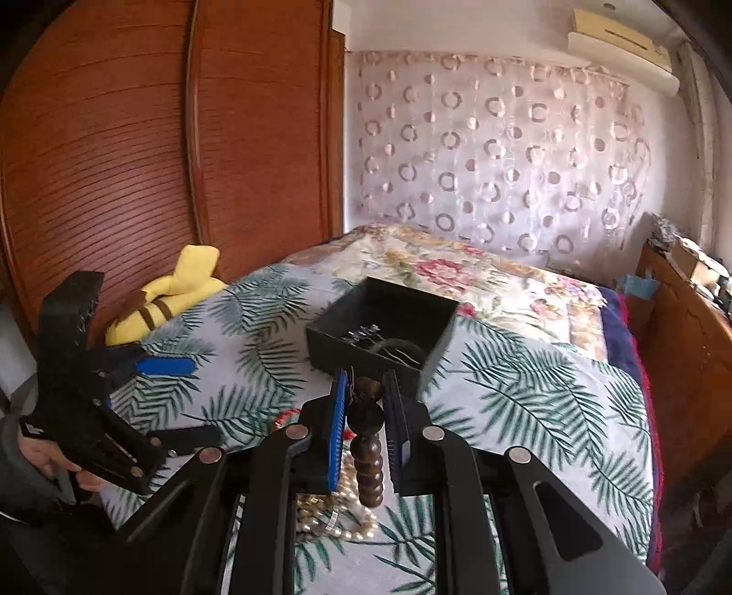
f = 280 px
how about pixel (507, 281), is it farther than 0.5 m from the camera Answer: Yes
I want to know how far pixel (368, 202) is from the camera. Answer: 2.28 m
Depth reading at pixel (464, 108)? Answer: 1.52 m
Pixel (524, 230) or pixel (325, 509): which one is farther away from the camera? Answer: Pixel (524, 230)
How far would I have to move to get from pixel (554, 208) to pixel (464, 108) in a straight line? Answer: 0.95 m
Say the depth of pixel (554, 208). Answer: 1.55 m
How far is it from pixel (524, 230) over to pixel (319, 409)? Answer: 2.11 m
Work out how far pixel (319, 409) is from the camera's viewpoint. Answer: 0.09 m
